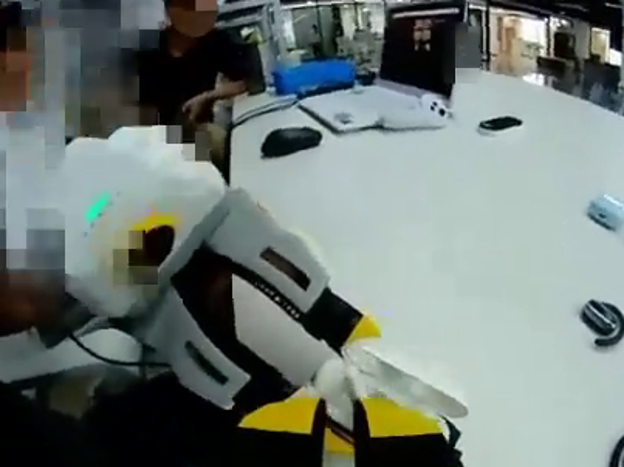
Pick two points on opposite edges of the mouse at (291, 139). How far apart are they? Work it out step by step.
Actual size: about 9.6 cm
Edges: (263, 146), (320, 132)
Size in the image = sqrt((320 - 263)^2 + (146 - 132)^2) = 59 px
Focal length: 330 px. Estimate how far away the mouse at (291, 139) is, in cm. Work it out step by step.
Depth = focal length * actual size / size in the image = 330 * 9.6 / 59 = 53.7 cm
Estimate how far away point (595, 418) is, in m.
0.135
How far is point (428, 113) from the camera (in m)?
0.531
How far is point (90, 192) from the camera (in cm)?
7.8
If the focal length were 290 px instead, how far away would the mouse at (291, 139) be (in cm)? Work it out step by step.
Depth = focal length * actual size / size in the image = 290 * 9.6 / 59 = 47.2 cm
